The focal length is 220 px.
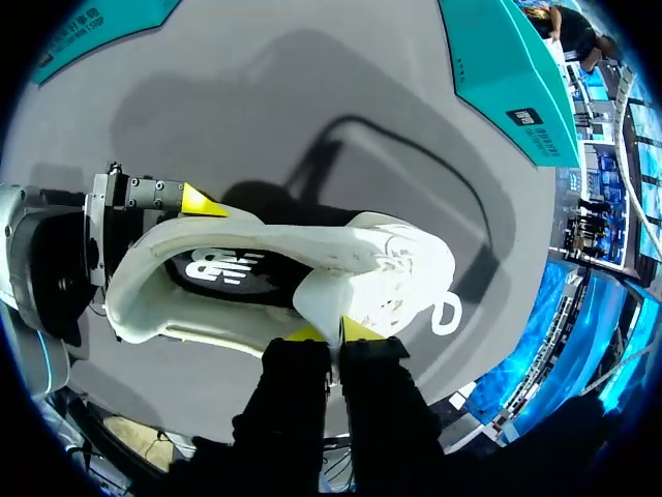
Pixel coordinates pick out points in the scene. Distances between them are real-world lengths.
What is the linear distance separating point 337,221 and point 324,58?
17.7 cm

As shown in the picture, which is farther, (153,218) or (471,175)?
(471,175)

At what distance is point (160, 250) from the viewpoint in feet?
0.306

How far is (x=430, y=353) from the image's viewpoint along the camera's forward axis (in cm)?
30.6

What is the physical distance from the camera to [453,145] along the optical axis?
0.806 ft

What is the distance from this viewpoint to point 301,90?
0.175m

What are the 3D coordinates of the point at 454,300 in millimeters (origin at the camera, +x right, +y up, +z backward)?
(187, -98, -297)

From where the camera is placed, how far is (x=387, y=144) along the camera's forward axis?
0.214 m

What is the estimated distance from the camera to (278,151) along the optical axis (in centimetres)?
18.2

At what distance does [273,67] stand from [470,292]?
414mm

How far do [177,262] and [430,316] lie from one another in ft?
1.031

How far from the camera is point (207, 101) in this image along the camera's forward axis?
14.8 centimetres

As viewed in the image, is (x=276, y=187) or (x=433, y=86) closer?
(x=276, y=187)

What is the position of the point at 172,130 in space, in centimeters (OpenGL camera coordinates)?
(-15.1, 9.9, -14.2)

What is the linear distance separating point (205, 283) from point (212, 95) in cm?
16.8

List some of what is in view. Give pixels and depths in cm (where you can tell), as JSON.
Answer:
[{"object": "white tongue", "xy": [333, 298]}, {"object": "dark insole", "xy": [222, 271], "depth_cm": 14.8}]

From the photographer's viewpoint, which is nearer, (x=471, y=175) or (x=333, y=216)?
(x=333, y=216)

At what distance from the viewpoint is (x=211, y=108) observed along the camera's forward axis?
151 mm
